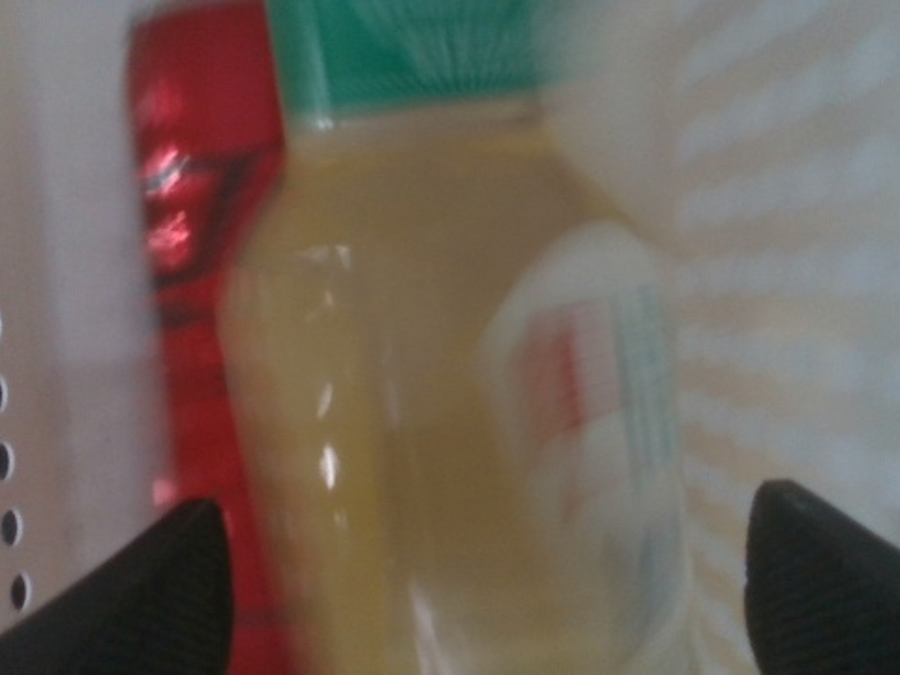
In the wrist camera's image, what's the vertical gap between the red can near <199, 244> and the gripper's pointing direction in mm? Up by 20 mm.
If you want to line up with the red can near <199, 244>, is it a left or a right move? Left.
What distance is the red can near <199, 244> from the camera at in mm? About 203 mm.
